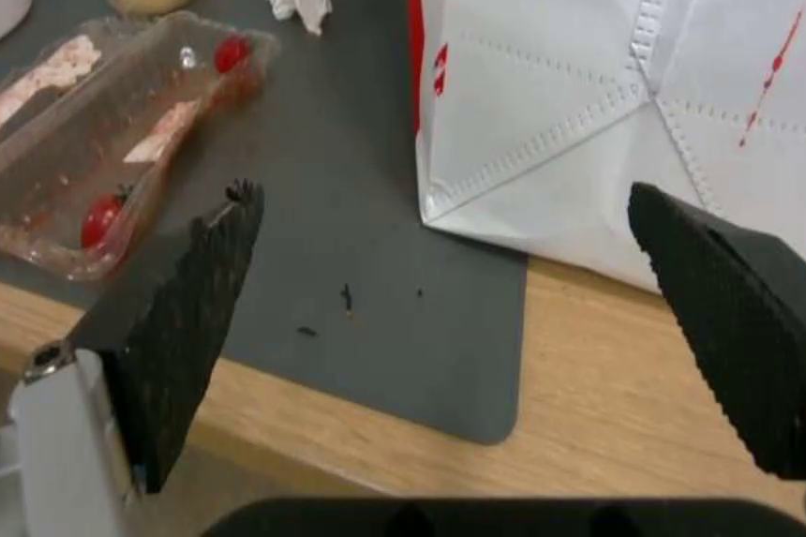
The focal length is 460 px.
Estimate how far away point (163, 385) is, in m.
0.08
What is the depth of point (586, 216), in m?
0.24
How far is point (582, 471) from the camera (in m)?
0.20
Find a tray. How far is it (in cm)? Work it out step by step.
Pixel: (87, 142)
Edges: (11, 254), (201, 18)
Apparent span = sqrt((201 - 11)^2 + (254 - 18)^2) = 303 px
Real span: about 19.5 cm
Distance = focal length * real span / apparent span = 460 * 19.5 / 303 = 29.6 cm
